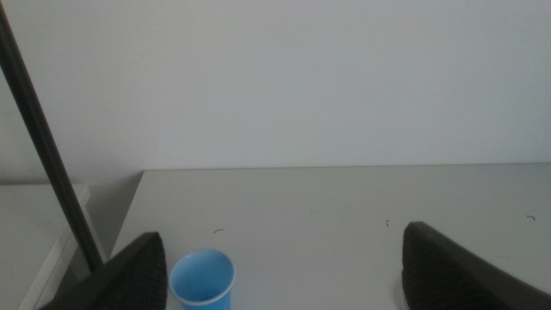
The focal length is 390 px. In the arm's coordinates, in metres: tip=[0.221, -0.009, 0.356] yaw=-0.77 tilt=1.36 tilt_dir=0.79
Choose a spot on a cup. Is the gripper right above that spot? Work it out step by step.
Cup: pixel (201, 280)
Spot straight below the gripper: below the image
Gap right in the image ~ -0.089 m
Gap up in the image ~ 0.221 m
Image right, in the arm's axes = (cos(yaw), sin(yaw)) = (cos(-0.77), sin(-0.77)) = (0.718, -0.696)
Image up, in the arm's axes = (-sin(yaw), cos(yaw)) = (0.696, 0.718)
Move = gap right * image right + gap up * image up = -0.089 * (0.718, -0.696) + 0.221 * (0.696, 0.718) = (0.090, 0.221) m
Goal = tip + move = (0.221, -0.009) + (0.090, 0.221) = (0.311, 0.212) m
Length of the move = sqrt(0.090**2 + 0.221**2) = 0.239 m
Lined up (within 0.02 m)? 0.239 >= 0.02, so no
